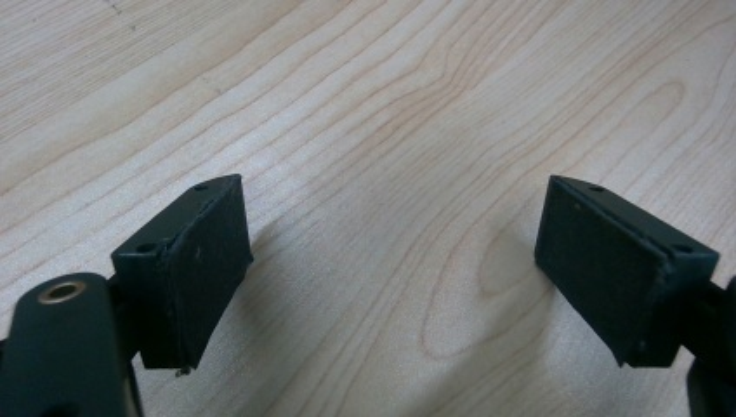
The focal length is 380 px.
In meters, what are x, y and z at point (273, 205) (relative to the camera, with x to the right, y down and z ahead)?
(-0.027, -0.001, 0.109)

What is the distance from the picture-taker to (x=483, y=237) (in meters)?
0.106

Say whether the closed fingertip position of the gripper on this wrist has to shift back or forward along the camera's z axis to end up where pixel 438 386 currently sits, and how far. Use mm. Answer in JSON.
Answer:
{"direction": "back", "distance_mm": 21}

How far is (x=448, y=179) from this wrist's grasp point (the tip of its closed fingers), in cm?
1.8

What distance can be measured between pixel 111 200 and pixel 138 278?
0.061 m

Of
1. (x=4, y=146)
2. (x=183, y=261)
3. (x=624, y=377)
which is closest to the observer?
(x=183, y=261)

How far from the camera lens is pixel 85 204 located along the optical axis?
108 millimetres

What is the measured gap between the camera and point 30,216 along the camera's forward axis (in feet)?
0.349

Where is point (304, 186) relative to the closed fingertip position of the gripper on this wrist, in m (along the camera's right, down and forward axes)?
(-0.029, -0.008, 0.000)

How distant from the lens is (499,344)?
94 mm

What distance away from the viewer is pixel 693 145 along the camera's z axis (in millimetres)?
119

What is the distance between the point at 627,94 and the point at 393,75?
8.0 cm

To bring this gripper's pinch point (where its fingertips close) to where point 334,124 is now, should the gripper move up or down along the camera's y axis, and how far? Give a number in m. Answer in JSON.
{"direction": "up", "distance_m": 0.029}

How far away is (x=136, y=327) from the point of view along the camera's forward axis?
0.064 meters

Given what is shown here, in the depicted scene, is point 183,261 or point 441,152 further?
point 441,152

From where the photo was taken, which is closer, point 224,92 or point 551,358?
point 551,358

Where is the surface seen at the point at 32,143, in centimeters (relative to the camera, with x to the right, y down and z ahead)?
(-10.4, -2.0, 11.6)

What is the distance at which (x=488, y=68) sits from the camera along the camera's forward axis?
0.131 meters

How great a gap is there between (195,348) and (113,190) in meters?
0.067

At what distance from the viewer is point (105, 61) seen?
130mm

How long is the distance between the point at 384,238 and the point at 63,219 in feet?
0.300

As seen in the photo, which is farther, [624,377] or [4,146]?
[4,146]

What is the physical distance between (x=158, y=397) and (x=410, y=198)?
8.1cm

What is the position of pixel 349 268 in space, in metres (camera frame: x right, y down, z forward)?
(-0.005, 0.016, 0.102)

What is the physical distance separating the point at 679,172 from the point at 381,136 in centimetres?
9.3

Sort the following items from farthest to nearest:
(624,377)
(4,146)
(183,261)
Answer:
(4,146), (624,377), (183,261)

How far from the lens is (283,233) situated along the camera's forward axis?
0.348ft
